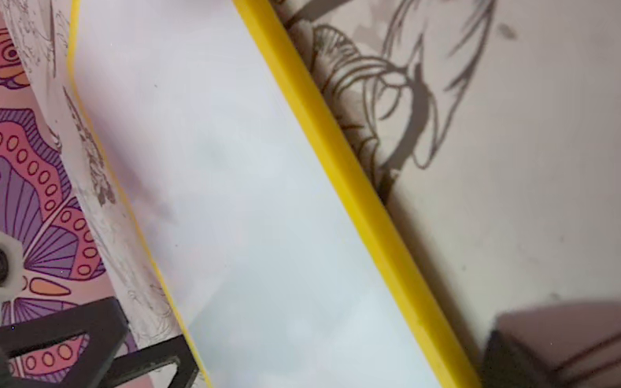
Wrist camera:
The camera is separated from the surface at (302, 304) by 16.2 cm.
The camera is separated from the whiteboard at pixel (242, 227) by 17.6 cm.
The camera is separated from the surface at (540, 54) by 7.4 cm.
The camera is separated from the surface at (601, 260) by 8.3 cm.
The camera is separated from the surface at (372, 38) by 9.5 cm.
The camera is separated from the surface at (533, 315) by 9.9 cm.
